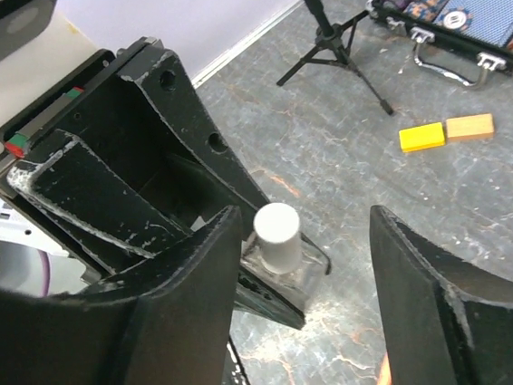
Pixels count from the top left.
[request] Would taping a card over the right half of the image leave the yellow block located at x=420, y=138 mostly uncovered? Answer in JSON.
[reply] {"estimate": "no"}
[request] Would you be wrong to say the yellow block located at x=420, y=138 is in neither the centre nor the left of the picture? Answer in JSON.
[reply] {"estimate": "no"}
